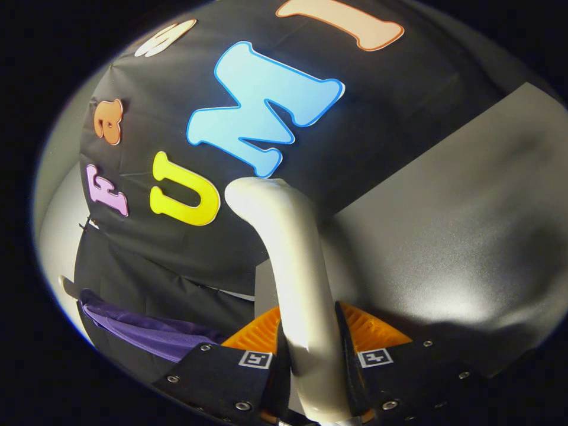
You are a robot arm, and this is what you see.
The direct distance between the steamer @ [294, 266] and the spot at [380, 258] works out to nine centimetres.
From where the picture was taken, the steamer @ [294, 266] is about eleven centimetres away.
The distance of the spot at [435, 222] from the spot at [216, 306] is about one hundred five centimetres.
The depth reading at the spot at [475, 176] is nine centimetres.
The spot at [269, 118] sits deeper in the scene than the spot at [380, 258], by twenty-five centimetres.
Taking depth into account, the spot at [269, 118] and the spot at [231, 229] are forty-six centimetres apart.
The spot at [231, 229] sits sixty-nine centimetres from the camera.
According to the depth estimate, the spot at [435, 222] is twelve centimetres from the camera.
